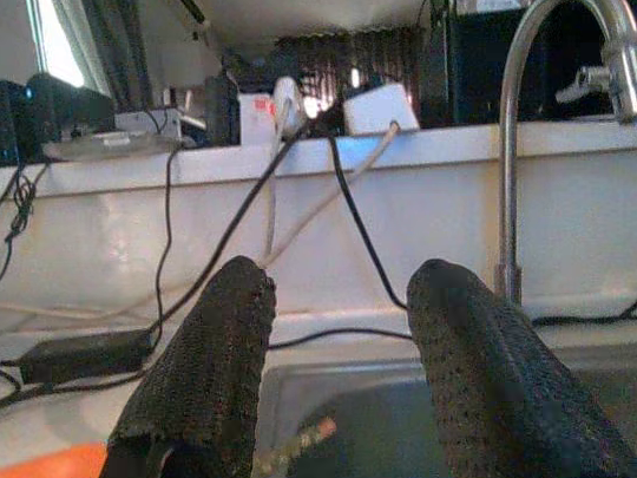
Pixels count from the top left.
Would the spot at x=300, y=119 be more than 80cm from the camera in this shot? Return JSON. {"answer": false}
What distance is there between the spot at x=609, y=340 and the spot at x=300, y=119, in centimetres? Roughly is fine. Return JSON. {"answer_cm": 41}
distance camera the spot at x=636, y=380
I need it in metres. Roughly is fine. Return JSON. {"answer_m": 0.47}
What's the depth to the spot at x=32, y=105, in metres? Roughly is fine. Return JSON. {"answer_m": 0.57}
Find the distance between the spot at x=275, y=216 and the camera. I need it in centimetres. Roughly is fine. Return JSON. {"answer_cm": 54}
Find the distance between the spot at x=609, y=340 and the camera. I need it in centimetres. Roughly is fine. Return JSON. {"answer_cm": 52}
